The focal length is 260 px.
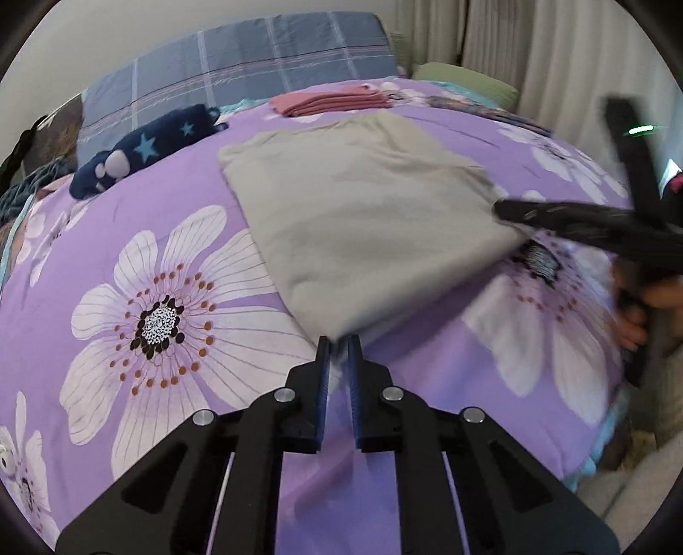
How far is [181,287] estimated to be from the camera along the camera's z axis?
0.589ft

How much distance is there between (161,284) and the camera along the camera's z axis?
0.599 ft

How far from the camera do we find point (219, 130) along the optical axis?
0.429 metres

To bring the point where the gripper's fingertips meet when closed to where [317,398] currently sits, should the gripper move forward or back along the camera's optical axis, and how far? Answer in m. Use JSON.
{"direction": "back", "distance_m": 0.049}

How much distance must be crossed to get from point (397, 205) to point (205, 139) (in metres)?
0.395

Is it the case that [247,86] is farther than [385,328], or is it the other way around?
[247,86]

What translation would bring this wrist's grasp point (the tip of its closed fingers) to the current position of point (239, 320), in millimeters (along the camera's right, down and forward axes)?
(-64, -7, 28)

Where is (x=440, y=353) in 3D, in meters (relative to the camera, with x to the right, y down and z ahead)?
(0.058, 0.043, 0.136)

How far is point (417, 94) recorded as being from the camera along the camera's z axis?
663 millimetres

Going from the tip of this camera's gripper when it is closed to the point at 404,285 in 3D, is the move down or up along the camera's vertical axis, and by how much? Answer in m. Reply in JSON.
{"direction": "up", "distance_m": 0.030}

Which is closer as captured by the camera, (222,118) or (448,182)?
(448,182)

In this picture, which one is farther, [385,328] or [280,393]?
[385,328]

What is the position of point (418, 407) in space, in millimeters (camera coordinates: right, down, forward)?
(25, 40, 71)

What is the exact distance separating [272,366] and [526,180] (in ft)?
1.148

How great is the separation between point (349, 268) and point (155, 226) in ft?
0.733

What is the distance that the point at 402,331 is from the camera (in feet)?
0.490

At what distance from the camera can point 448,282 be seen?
155 mm

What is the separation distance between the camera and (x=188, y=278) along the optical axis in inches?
7.26

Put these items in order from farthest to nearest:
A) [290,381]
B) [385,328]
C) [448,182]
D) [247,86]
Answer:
[247,86], [448,182], [385,328], [290,381]

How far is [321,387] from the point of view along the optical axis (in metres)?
0.088

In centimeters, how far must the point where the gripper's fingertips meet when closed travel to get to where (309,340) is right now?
2.5

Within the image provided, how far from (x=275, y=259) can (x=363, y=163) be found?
0.141 meters

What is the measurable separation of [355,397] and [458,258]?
4.73 inches

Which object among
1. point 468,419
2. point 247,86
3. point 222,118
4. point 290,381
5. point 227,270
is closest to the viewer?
point 468,419

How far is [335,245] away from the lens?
0.561 feet

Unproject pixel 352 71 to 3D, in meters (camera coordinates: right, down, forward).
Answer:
(0.063, -0.923, 0.910)

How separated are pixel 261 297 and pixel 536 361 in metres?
0.189
